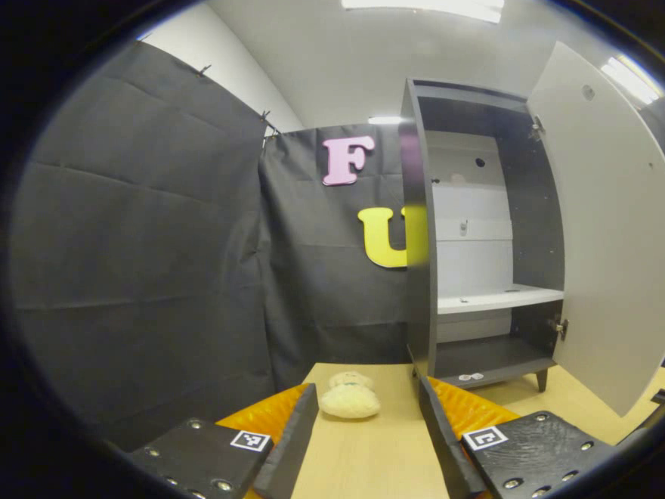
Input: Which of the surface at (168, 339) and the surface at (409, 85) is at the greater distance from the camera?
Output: the surface at (168, 339)
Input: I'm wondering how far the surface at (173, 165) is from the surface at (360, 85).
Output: 256.7 centimeters
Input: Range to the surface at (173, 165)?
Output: 69.7 centimeters
